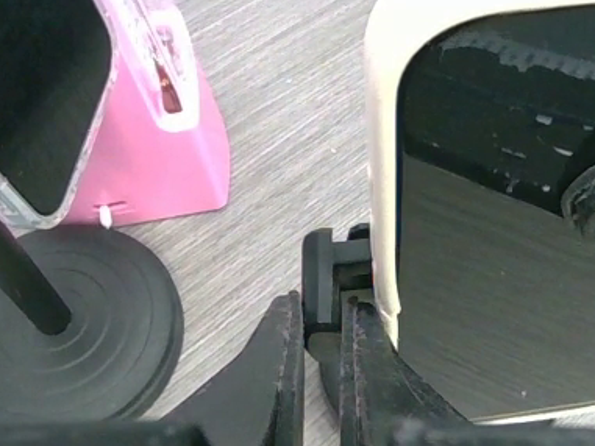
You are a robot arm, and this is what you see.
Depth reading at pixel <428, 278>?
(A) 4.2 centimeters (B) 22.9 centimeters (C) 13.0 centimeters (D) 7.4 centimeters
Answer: (C) 13.0 centimeters
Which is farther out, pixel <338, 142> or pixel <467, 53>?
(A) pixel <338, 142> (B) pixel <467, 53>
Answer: (A) pixel <338, 142>
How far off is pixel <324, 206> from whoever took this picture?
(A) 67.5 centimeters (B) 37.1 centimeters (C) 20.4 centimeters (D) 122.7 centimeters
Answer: (B) 37.1 centimeters
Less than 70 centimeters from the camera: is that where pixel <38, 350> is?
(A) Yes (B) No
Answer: (A) Yes
